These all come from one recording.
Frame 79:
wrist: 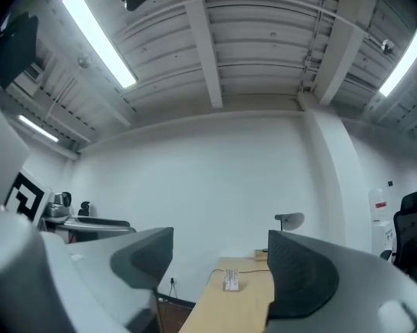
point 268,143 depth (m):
1.36
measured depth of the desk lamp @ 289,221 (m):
0.52
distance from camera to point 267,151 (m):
1.32
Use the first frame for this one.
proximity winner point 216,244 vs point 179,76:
point 216,244
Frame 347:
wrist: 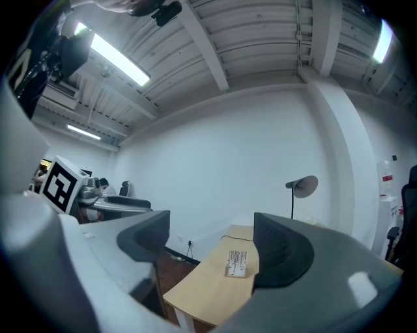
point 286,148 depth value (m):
0.93
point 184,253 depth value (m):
1.20
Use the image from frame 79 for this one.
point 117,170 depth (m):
1.91
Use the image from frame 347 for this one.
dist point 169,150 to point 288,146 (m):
1.82
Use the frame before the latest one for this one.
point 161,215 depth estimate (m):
1.36
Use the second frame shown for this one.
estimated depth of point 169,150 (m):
1.76
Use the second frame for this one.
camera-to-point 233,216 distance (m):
1.04
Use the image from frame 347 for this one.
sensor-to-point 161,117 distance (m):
2.01
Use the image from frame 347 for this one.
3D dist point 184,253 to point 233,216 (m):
1.02
